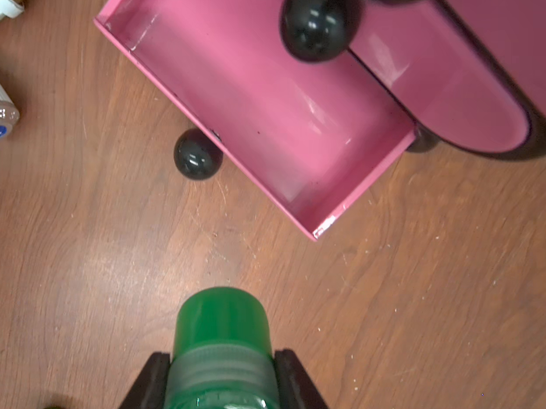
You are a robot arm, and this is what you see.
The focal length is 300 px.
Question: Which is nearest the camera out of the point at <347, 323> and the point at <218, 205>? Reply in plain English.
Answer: The point at <218, 205> is nearer.

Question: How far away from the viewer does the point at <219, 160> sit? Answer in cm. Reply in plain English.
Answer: Roughly 19.4cm.

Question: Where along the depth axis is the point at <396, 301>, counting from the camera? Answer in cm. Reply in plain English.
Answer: I'd say 26.5cm.

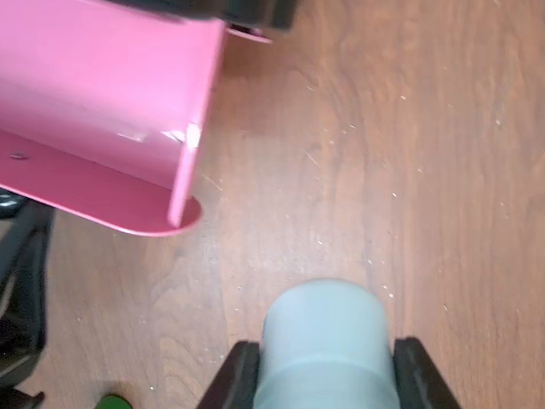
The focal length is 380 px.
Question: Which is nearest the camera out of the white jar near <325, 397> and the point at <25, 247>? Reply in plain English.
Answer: The white jar near <325, 397> is nearer.

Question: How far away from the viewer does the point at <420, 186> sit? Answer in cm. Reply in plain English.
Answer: Roughly 25.1cm.

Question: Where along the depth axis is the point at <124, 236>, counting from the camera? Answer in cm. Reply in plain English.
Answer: I'd say 32.4cm.

